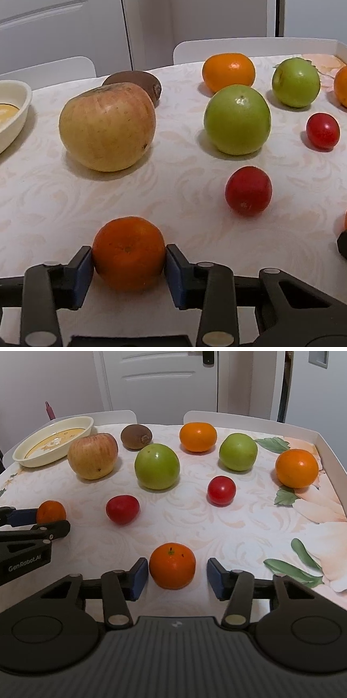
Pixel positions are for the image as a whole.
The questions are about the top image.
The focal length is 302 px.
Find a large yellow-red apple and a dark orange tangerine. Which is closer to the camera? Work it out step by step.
Large yellow-red apple: pixel (108, 128), depth: about 19.7 cm
Dark orange tangerine: pixel (128, 254), depth: about 13.6 cm
Compare the depths: 13.6 < 19.7
Closer to the camera: dark orange tangerine
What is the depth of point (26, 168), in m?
0.26
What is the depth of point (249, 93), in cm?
20.6
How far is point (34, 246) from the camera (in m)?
0.19
